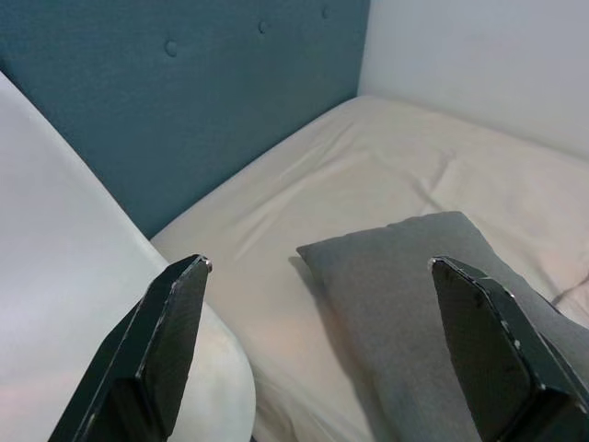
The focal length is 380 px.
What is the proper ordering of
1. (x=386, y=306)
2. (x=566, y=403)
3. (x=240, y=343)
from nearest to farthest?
(x=566, y=403) → (x=386, y=306) → (x=240, y=343)

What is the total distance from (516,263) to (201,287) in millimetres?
637

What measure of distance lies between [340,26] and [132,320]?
3.143 feet

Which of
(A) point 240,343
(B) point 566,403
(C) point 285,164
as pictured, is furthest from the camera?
(C) point 285,164

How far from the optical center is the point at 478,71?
0.891 metres

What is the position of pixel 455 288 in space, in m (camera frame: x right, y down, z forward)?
(0.041, 0.018, 0.096)

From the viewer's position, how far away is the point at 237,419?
1.436ft

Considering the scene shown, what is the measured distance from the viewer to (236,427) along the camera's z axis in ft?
1.422

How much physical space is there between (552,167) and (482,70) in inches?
10.87

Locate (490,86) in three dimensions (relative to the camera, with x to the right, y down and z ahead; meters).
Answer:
(0.465, -0.324, 0.893)

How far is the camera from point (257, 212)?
2.416 ft

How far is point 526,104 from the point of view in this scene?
34.41 inches

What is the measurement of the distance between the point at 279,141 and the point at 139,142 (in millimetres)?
378

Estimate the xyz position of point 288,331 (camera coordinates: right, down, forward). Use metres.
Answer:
(-0.013, 0.156, 0.531)

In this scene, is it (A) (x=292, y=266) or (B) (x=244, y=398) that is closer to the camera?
(B) (x=244, y=398)

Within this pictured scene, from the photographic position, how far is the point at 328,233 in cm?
69.0

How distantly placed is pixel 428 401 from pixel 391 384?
0.131 ft

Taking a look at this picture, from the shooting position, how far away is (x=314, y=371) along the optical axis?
48.8 cm

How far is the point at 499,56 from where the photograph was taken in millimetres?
854

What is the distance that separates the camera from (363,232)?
21.88 inches

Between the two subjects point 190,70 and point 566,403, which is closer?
point 566,403

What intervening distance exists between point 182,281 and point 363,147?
835 mm
